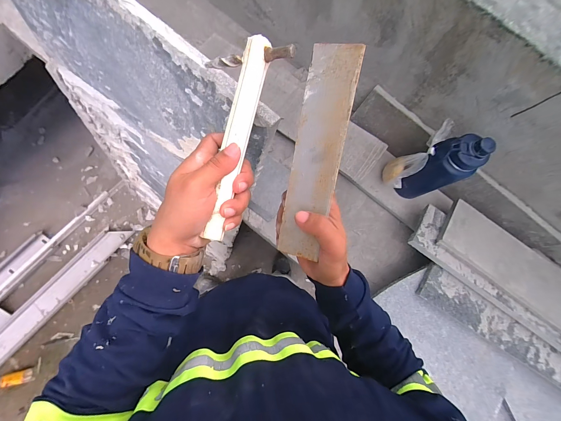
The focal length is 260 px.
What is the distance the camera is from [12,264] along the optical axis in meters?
1.23

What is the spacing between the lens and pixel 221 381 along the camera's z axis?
245mm

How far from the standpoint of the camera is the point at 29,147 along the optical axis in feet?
4.37

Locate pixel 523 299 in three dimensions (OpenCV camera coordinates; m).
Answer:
(0.539, 0.197, 0.567)

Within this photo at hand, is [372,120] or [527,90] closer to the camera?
[527,90]

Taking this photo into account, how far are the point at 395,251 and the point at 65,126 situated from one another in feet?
5.48

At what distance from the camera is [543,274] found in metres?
0.57

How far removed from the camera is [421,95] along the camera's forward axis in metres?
0.56

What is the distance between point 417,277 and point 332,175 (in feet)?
1.57

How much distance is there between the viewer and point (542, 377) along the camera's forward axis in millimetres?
575

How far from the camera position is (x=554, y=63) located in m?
0.36

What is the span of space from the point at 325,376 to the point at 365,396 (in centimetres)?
3.8

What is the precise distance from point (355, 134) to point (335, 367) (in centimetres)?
57.7

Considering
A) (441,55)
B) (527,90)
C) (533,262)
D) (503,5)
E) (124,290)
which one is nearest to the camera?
(124,290)

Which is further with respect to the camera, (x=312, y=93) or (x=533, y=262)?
(x=533, y=262)

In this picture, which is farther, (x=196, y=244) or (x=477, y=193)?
(x=477, y=193)

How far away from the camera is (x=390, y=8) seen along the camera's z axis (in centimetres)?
45.5

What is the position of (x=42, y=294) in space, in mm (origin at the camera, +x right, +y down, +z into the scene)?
(-1146, 406, 1235)

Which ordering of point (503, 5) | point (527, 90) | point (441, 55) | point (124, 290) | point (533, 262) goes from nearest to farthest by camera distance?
point (124, 290), point (503, 5), point (527, 90), point (441, 55), point (533, 262)

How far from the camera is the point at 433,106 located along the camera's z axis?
1.836 feet

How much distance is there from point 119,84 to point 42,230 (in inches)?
48.38

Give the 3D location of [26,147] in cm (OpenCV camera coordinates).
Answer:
(-131.9, -32.9, 133.1)

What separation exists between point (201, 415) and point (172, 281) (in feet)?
0.37
